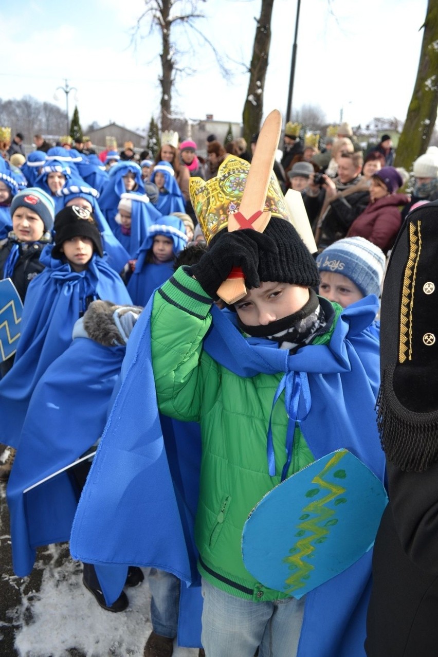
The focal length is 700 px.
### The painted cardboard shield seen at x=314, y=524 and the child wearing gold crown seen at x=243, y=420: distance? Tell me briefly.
0.8 feet or so.

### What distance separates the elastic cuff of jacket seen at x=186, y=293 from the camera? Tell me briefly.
4.3 feet from the camera.

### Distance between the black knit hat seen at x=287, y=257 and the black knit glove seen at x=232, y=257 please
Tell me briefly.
Straight line: 0.4 feet.

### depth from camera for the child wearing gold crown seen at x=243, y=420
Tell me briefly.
Maybe 4.5 feet.

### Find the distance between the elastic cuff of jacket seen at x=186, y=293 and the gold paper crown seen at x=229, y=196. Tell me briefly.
Approximately 0.7 feet.

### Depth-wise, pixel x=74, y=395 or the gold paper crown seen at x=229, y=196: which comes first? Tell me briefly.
the gold paper crown seen at x=229, y=196

